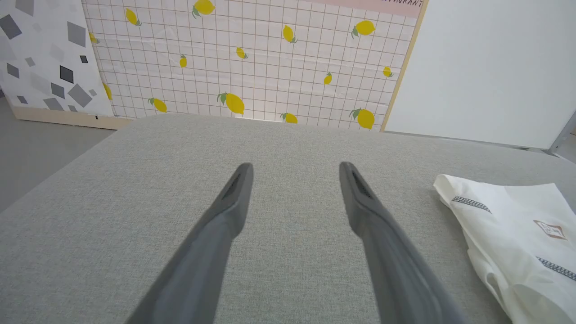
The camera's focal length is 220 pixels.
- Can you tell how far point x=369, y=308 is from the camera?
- 18.4 cm
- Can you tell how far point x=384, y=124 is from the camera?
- 101.3 cm
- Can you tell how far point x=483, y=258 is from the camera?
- 21.1 cm
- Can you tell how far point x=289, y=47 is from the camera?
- 85.5 cm
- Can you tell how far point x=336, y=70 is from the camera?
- 89.3 cm
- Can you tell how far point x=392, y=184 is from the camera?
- 31.7 cm
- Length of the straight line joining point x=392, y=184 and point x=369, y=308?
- 17.9 cm
